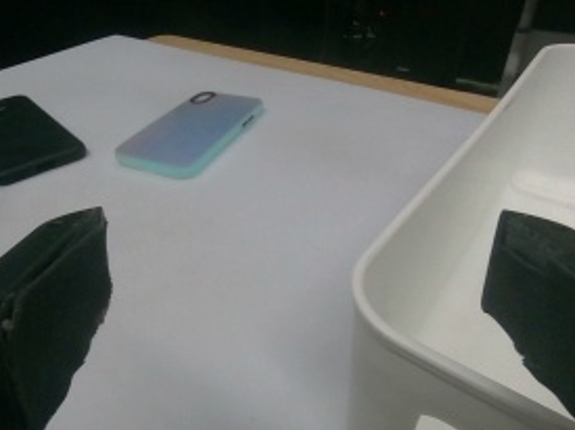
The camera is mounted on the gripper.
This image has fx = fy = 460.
Q1. Say the depth of the spot at pixel (x=166, y=274).
A1. 0.257 metres

Q2. What is the depth separation between the spot at pixel (x=456, y=395) and the white bin near (x=540, y=165), the farther of the two?
A2. 0.224 metres

Q3. Straight-line distance, the spot at pixel (x=210, y=274) to the white bin near (x=540, y=165)?
A3. 0.239 metres

Q4. Distance from camera: which is greater, the spot at pixel (x=93, y=157) or the spot at pixel (x=210, y=274)?
A4. The spot at pixel (x=93, y=157)

